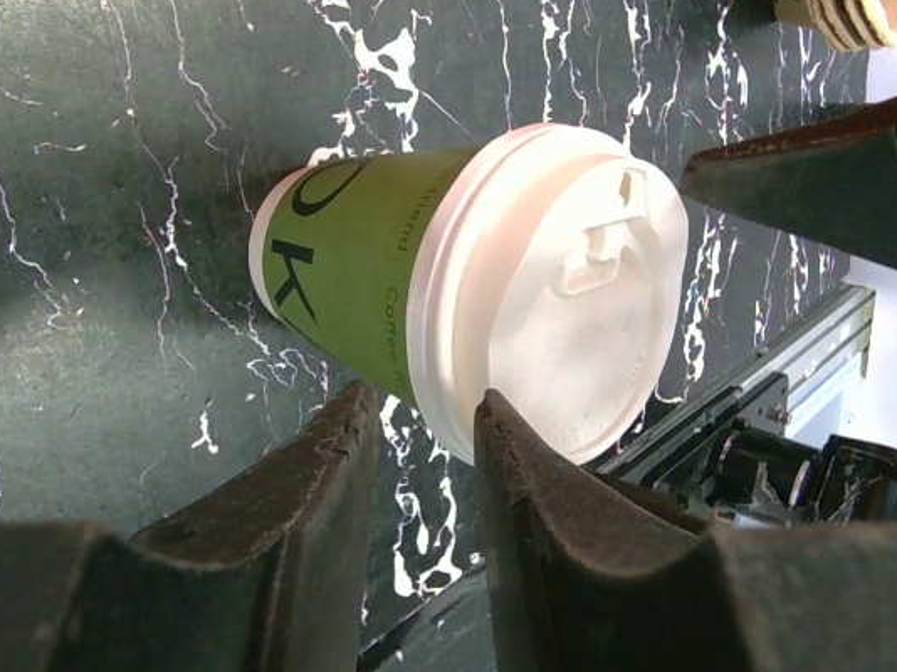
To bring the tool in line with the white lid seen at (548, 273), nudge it right.
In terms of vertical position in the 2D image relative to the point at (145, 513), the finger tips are further up.
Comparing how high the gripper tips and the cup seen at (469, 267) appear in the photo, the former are lower.
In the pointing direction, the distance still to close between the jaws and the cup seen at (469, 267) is 1 in.
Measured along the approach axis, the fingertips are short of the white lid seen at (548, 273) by 1 in.
